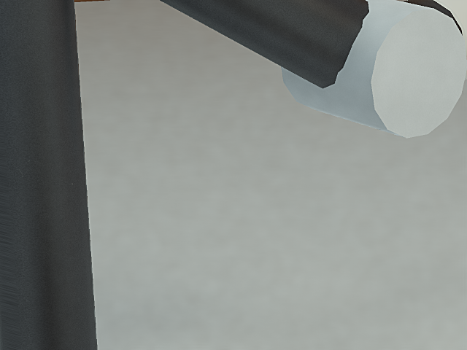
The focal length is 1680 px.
### I'd like to know which is nearer the camera: the spot at 246,161 or the spot at 88,238.
the spot at 88,238

### Measure how far the spot at 18,47 and the spot at 68,186 are from each other. Give it in millimeters.
99 millimeters

### what is distance of the spot at 16,230 to the camera
Give it in millimeters.
1078 millimeters

### Find the distance between the spot at 18,47 and the camera. Give it in millimeters.
1038 millimeters

### Between the spot at 464,93 and the spot at 68,186, which is at greater depth?
the spot at 464,93

### i need the depth for the spot at 272,82
Give it in millimeters.
2801 millimeters

### How far is the spot at 88,238 from the spot at 464,93? Give it in millimeters.
1721 millimeters

